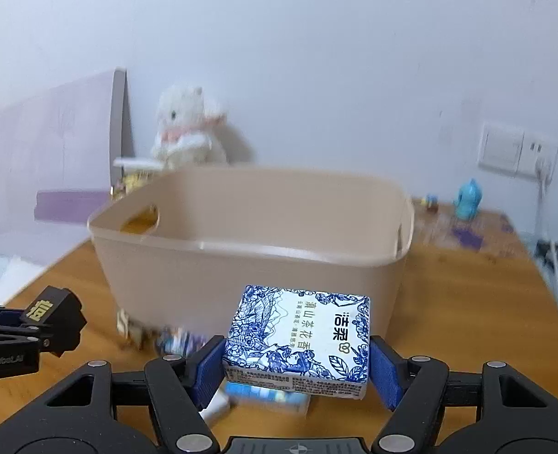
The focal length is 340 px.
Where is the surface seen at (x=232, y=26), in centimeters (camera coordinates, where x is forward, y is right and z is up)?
(62.0, -10.0, 41.5)

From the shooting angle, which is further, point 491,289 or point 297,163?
point 297,163

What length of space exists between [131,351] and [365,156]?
54.2 centimetres

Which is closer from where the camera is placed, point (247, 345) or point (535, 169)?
point (247, 345)

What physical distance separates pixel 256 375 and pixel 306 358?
0.79 inches

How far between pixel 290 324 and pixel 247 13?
67.0cm

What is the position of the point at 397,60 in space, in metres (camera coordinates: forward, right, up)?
(0.562, 0.213, 0.315)

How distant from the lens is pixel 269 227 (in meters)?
0.447

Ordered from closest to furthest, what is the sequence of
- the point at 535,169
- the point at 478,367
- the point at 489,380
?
the point at 489,380 → the point at 478,367 → the point at 535,169

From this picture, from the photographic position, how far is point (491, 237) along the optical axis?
0.503m

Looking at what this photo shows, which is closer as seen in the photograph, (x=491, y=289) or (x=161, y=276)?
(x=161, y=276)

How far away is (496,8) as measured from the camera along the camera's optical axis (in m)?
0.449

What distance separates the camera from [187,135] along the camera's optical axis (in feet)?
2.052

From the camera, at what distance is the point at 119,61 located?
2.357 ft

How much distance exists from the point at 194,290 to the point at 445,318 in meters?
0.261

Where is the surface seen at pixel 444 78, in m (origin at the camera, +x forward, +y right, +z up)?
(0.546, 0.301, 0.285)

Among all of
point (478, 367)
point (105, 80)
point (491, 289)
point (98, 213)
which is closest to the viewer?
point (478, 367)

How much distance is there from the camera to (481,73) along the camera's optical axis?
20.32 inches

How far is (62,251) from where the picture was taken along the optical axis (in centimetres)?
87.4

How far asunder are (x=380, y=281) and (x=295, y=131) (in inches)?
20.10

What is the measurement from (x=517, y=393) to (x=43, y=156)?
107.8 cm

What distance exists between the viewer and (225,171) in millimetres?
437

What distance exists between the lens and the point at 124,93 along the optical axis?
750mm
